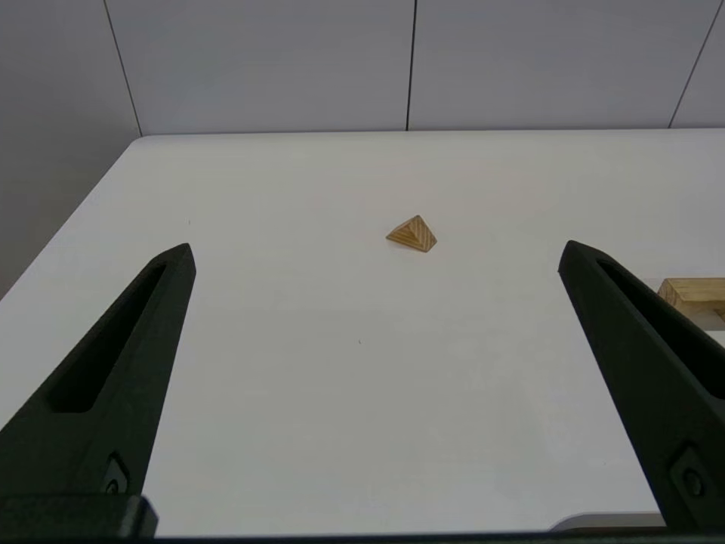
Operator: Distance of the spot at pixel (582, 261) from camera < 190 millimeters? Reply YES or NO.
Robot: YES.
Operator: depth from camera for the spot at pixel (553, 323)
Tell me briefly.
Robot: I'd estimate 411 millimeters.
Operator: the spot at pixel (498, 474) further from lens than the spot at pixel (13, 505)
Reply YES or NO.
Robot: YES.
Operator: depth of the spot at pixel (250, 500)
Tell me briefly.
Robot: Around 288 millimeters.
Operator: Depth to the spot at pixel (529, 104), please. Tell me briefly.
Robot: Estimated at 709 millimeters.
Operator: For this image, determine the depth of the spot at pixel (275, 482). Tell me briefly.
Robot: The spot at pixel (275, 482) sits about 297 millimeters away.
